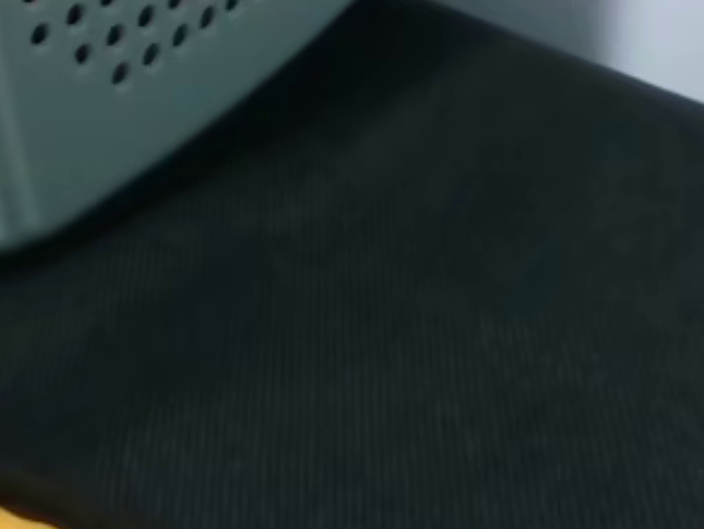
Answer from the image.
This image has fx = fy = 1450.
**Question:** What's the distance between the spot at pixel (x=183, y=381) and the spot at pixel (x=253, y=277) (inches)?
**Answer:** Best guess: 1.6 inches.

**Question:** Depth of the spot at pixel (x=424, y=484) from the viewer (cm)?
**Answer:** Approximately 29.6 centimeters.

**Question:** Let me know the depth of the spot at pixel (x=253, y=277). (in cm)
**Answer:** The spot at pixel (x=253, y=277) sits about 35.2 centimeters away.

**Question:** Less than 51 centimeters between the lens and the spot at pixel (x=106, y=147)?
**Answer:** Yes.

